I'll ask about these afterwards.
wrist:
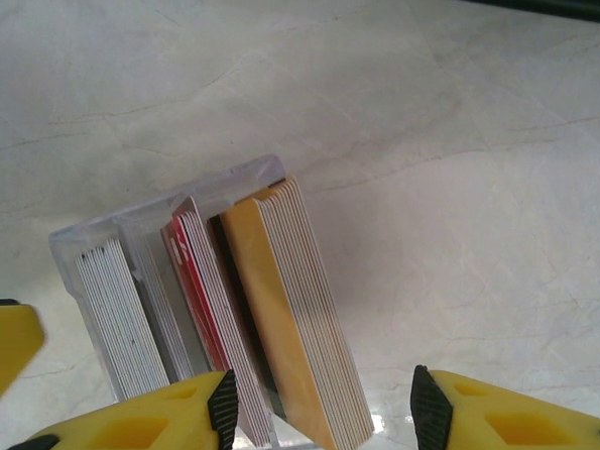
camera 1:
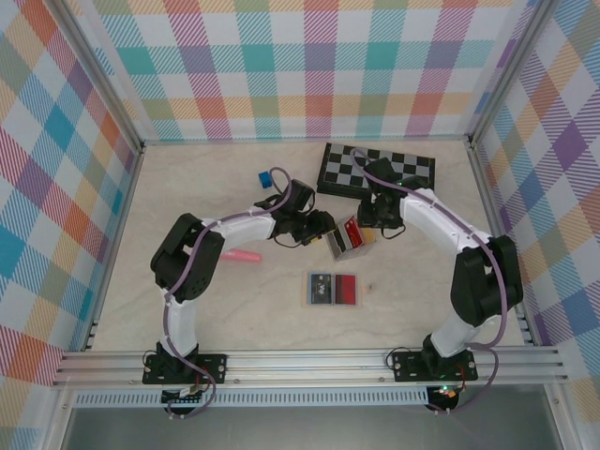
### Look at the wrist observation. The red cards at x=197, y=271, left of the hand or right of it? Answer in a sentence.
That's left.

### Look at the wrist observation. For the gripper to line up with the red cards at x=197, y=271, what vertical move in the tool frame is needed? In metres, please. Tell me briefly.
Looks like 0.006 meters up.

